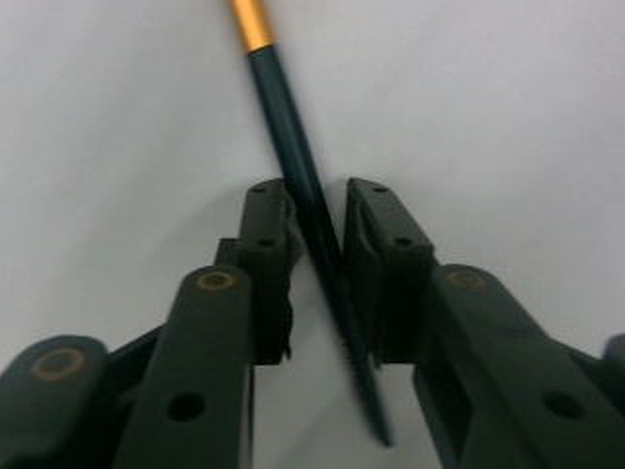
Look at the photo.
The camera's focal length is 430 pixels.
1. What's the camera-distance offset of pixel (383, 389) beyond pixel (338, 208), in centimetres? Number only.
2.2
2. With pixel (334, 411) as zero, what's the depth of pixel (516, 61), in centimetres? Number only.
-2.2
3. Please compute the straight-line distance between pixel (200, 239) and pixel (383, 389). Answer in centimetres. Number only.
6.7
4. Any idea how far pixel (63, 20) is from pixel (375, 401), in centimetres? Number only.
12.5
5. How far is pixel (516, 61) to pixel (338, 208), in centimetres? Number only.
5.4
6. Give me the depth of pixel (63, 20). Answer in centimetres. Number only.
9.2
